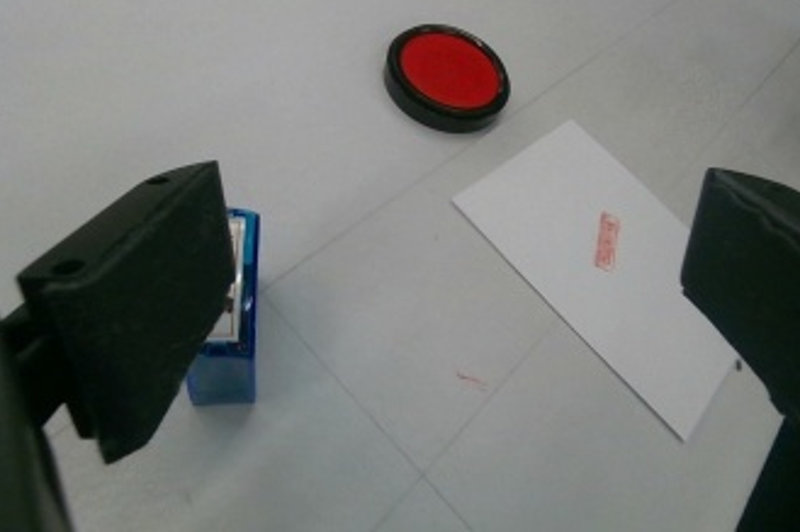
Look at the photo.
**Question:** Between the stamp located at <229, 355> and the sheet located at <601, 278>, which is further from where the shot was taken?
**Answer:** Checking the sheet located at <601, 278> against the stamp located at <229, 355>, the farther from the camera turns out to be the sheet.

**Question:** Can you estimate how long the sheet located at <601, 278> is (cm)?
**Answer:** A ruler laid along the sheet located at <601, 278> would read about 14.7 centimetres.

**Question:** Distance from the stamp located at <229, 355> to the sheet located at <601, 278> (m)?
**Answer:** The estimated distance from the stamp located at <229, 355> to the sheet located at <601, 278> is 0.179 metres.

